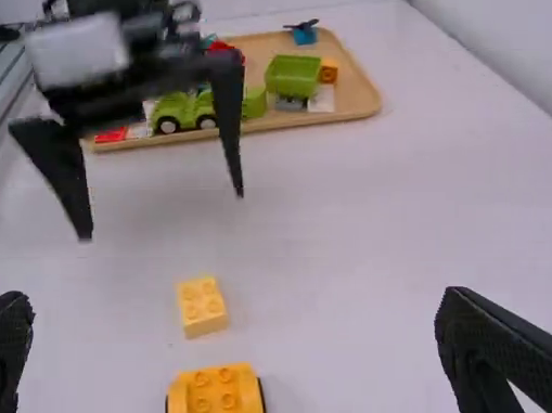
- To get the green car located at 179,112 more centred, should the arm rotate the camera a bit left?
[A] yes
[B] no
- [A]
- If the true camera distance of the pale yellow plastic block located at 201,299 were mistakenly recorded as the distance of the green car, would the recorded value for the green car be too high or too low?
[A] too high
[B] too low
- [B]
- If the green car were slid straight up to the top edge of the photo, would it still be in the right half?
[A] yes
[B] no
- [B]
